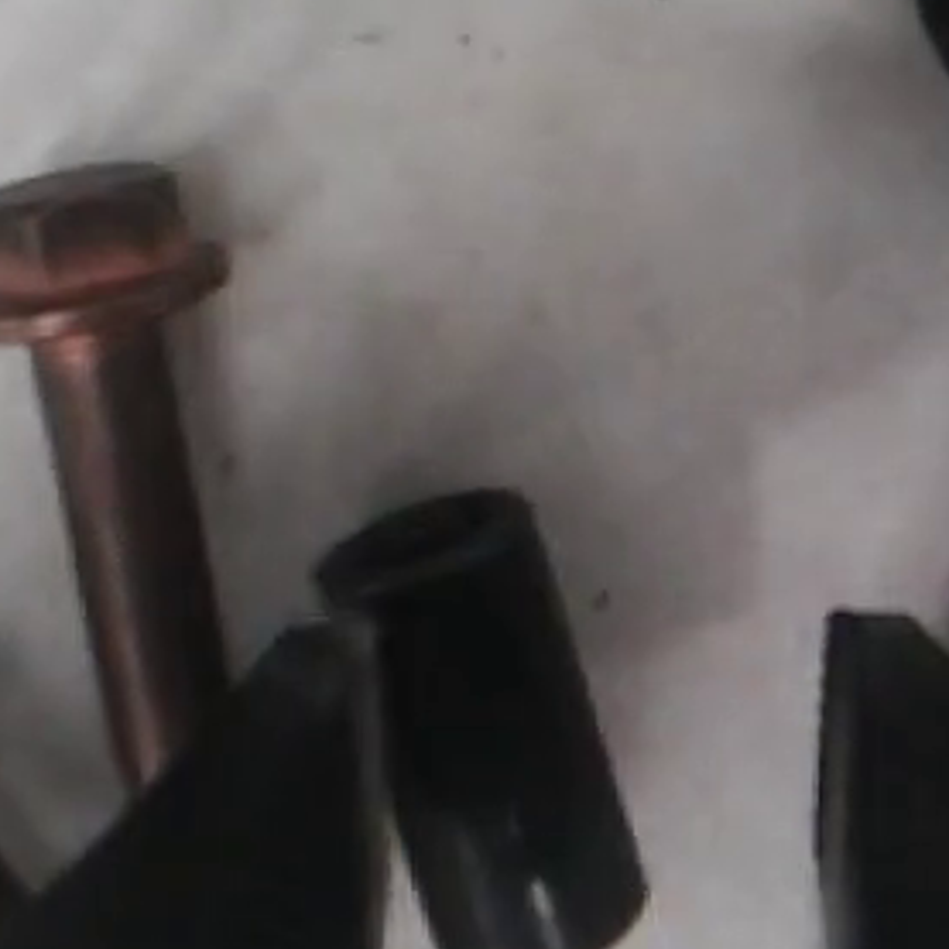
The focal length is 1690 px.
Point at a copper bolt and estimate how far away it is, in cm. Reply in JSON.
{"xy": [87, 258], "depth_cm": 11.5}
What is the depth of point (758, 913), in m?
0.147
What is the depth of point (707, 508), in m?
0.141
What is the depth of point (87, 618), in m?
0.124
